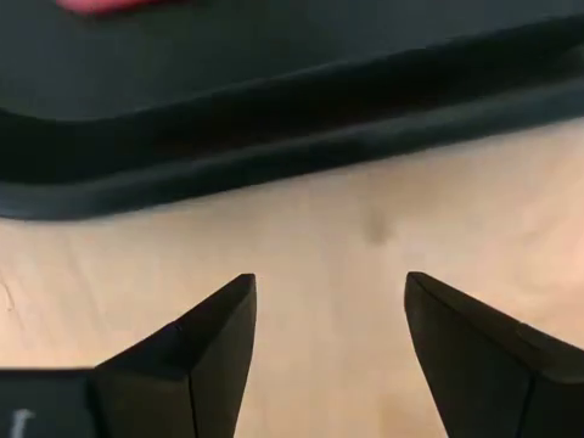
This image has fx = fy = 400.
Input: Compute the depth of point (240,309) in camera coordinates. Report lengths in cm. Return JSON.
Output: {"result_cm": 8.4}
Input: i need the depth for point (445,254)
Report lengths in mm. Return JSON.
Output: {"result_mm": 122}
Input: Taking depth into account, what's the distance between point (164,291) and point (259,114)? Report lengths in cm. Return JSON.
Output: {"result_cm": 6.2}
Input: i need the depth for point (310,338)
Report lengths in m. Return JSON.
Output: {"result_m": 0.133}
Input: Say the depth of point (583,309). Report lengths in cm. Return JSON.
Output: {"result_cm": 13.0}
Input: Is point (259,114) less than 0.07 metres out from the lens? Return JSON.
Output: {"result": false}
